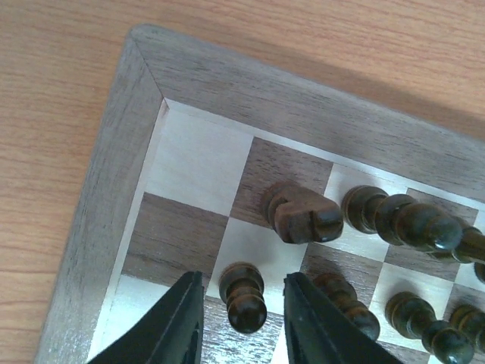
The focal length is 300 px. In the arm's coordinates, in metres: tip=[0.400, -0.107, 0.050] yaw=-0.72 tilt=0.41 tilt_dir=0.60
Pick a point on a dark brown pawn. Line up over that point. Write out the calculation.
Dark brown pawn: pixel (241, 284)
Going straight down, the gripper lands at: (244, 291)
Offset right in the image ≈ -0.001 m
Offset up in the image ≈ 0.003 m
Image right, in the arm's axes = (cos(yaw), sin(yaw)) = (cos(-0.72), sin(-0.72)) = (0.752, -0.659)
Image up, in the arm's axes = (-sin(yaw), cos(yaw)) = (0.659, 0.752)
Move = offset right * image right + offset up * image up = -0.001 * (0.752, -0.659) + 0.003 * (0.659, 0.752) = (0.001, 0.003) m
Goal = tip + move = (0.400, -0.107) + (0.001, 0.003) = (0.401, -0.104) m
Length of the move = sqrt(0.001^2 + 0.003^2) = 0.003 m
Lined up before the move (within 0.02 m)? 0.003 < 0.02, so yes
